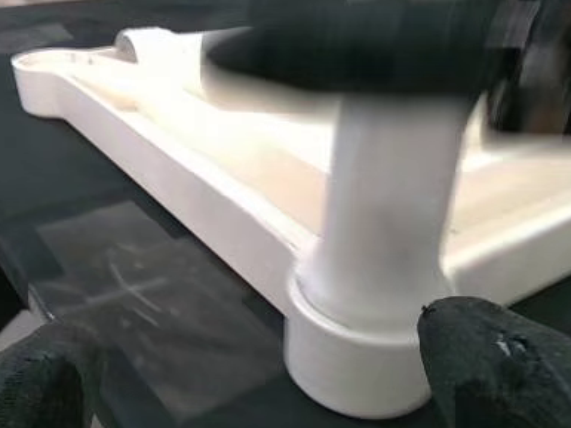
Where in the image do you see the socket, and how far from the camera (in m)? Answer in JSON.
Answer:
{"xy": [359, 357], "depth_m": 0.197}

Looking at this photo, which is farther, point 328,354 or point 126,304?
point 126,304

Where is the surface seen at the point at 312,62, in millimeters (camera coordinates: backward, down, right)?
(-125, -30, 5)

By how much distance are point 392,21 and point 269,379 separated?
0.152 metres

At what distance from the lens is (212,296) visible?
27.5 cm

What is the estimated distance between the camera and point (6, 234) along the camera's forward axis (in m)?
0.316

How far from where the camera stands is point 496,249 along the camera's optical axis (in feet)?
0.774

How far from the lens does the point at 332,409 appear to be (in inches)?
8.51

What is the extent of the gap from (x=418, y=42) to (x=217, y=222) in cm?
17.5

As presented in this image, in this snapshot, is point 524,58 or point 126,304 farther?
point 126,304

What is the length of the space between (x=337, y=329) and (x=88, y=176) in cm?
23.5

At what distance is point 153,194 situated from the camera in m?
0.332

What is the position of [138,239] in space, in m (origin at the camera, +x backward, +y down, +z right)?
(-0.317, 0.014, -0.078)

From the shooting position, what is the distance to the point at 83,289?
278 millimetres

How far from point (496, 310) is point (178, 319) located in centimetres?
19.1

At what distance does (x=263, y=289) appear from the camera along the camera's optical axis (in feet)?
0.870

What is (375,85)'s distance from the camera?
0.127 meters

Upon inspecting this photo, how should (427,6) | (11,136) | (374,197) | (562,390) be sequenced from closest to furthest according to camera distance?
(562,390)
(427,6)
(374,197)
(11,136)
